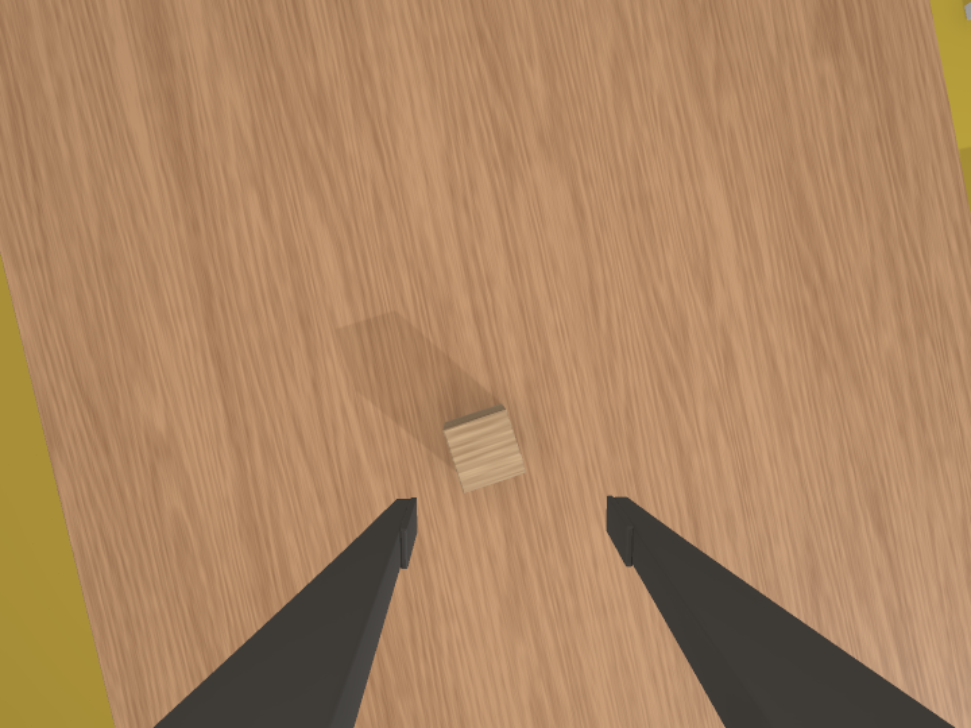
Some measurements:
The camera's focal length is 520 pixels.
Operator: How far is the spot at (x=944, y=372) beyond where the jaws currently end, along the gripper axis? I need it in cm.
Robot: 24.8cm.
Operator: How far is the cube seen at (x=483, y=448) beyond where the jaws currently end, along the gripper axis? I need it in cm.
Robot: 18.5cm.
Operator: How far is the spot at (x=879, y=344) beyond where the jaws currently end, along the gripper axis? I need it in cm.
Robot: 24.8cm.
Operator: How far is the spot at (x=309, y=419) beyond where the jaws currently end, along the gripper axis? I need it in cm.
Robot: 22.9cm.
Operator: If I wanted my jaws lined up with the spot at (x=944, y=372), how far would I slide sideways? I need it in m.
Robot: 0.362m right.
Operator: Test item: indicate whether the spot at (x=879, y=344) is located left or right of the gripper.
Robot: Right.
